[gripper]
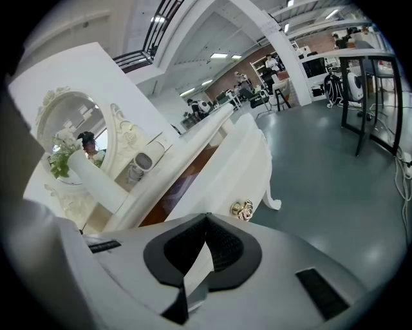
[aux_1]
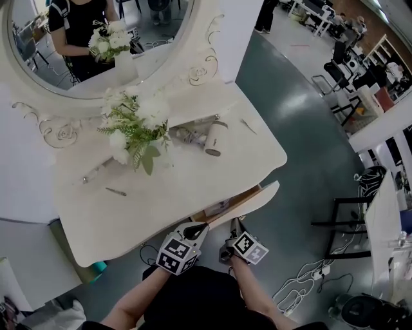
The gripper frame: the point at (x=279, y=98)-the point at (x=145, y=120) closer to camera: the point at (x=145, y=120)
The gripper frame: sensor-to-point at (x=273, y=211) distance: 22.6 inches
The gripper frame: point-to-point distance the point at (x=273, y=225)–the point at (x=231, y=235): 28.2 inches
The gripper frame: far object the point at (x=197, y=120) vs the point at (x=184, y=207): the point at (x=197, y=120)
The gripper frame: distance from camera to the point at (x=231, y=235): 2.6 inches
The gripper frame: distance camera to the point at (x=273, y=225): 20.2 inches
